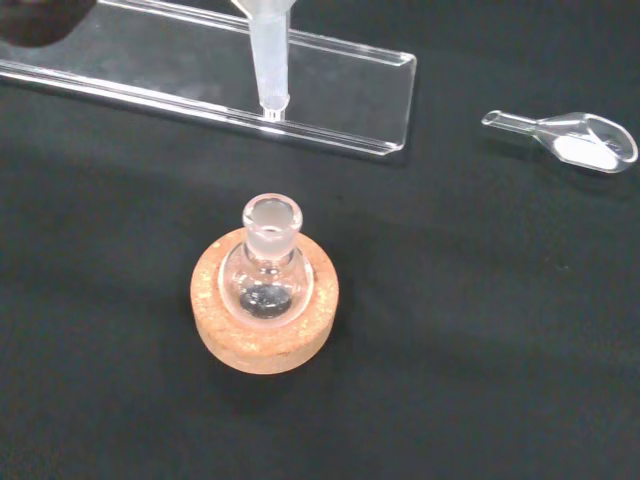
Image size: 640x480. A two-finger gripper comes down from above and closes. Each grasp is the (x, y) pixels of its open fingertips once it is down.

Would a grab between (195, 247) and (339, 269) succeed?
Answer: Yes

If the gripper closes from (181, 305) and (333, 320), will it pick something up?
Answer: No

